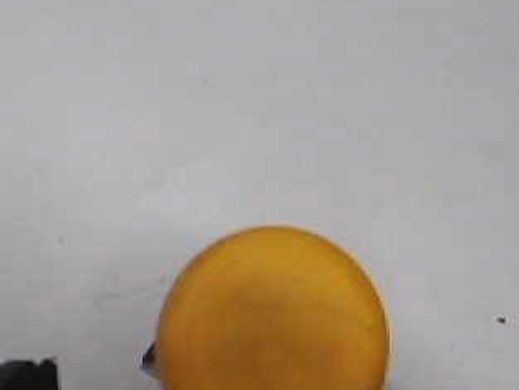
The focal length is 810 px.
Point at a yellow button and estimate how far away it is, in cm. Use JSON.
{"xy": [272, 336], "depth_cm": 13.2}
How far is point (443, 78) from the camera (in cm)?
23.1
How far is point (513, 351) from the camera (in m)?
0.22
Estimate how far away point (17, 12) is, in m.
0.21
